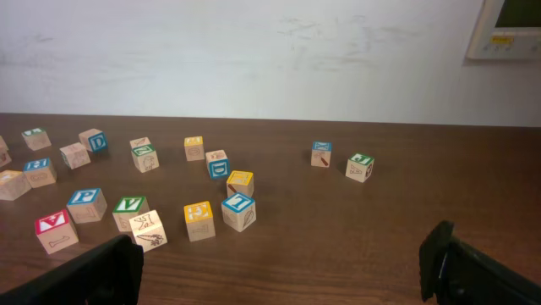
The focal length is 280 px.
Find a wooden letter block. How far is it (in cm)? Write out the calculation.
Position in the image: (55, 228)
Opposite edges: (49, 216), (63, 247)
Apparent span = sqrt((63 - 49)**2 + (247 - 216)**2) = 34 px
True span ~ 4.0 cm
Distance = focal length * true span / apparent span = 280 * 4.0 / 34 = 32.9 cm
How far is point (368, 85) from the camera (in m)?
0.592
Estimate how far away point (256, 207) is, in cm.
37.7
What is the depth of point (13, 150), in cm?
52.6
